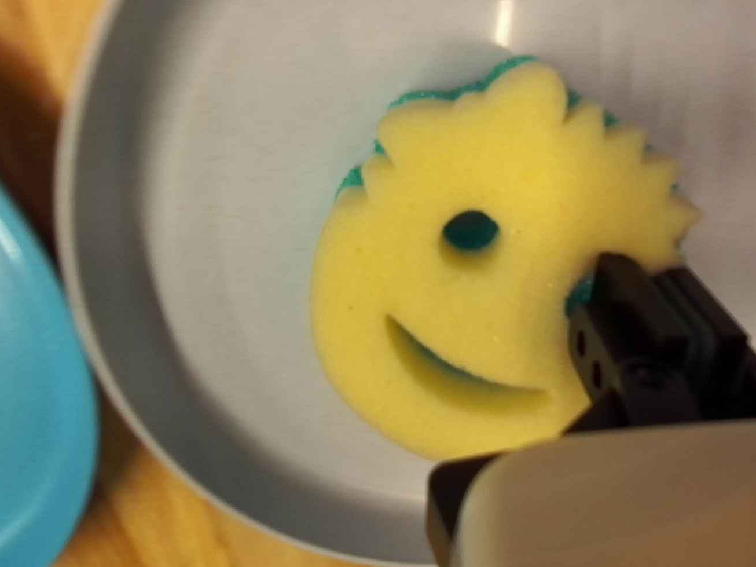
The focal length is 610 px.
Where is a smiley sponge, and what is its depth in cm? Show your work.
Pixel: (510, 185)
Endpoints: (376, 427), (588, 102)
Size in pixels = √((588 - 376)² + (427 - 102)²) = 388 px
True size ≈ 9.8 cm
Distance from the camera = focal length × true size / size in pixels = 610 × 9.8 / 388 = 15.4 cm
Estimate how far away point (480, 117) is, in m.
0.14
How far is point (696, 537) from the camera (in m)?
0.07
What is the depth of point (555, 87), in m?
0.14
